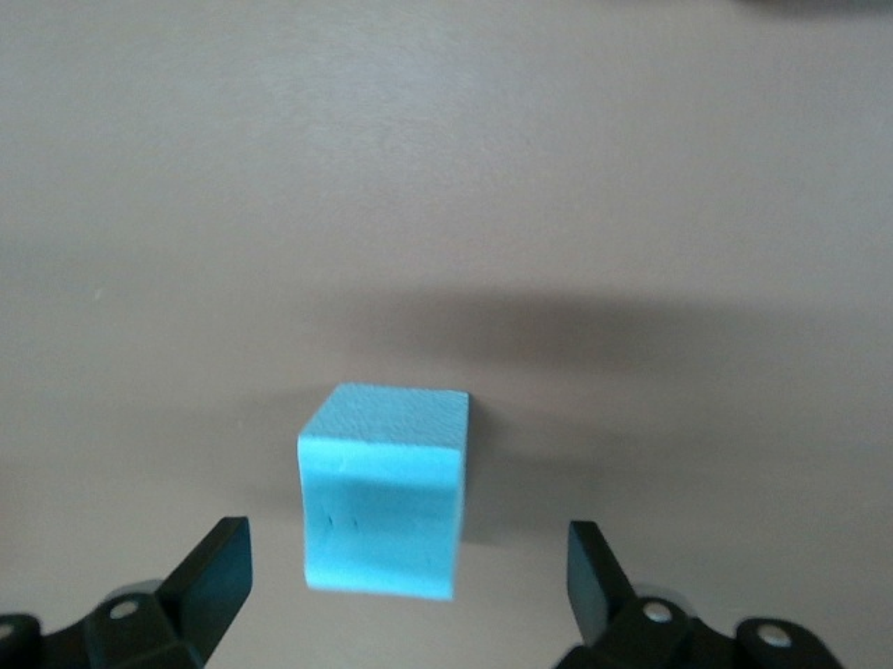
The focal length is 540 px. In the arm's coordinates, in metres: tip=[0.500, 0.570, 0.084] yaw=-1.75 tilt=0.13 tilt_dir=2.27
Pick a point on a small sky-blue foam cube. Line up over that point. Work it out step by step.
Small sky-blue foam cube: pixel (383, 446)
Spot straight below the gripper: (427, 477)
Error right in the picture ≈ -0.017 m
Error up in the picture ≈ 0.012 m
Picture right, in the arm's axes = (cos(yaw), sin(yaw)) = (cos(-1.75), sin(-1.75)) = (-0.178, -0.984)
Picture up, in the arm's axes = (-sin(yaw), cos(yaw)) = (0.984, -0.178)
Move = error right · picture right + error up · picture up = -0.017 · (-0.178, -0.984) + 0.012 · (0.984, -0.178) = (0.015, 0.015) m
Target = tip + move = (0.500, 0.570) + (0.015, 0.015) = (0.515, 0.585) m
Distance to move = √(0.015² + 0.015²) = 0.021 m
Lined up already (within 0.02 m)? 0.021 ≥ 0.02, so no
